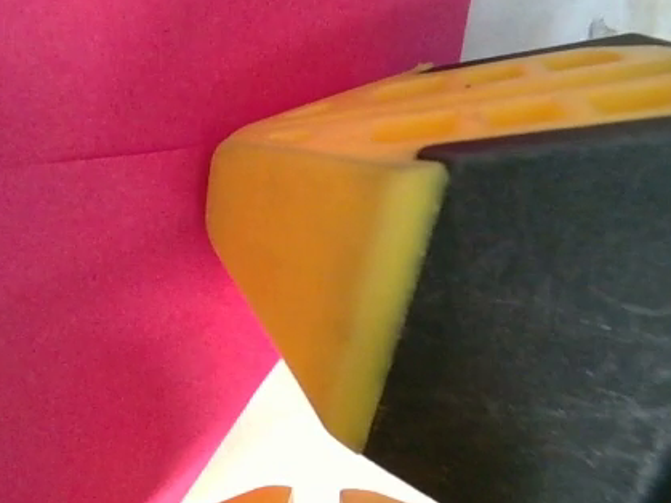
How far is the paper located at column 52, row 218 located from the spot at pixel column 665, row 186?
0.066 metres.
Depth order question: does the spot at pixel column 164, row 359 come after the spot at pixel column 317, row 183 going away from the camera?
Yep.
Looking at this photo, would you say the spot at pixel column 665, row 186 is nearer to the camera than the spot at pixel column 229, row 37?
Yep.
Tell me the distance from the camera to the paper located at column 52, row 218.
0.076 metres.
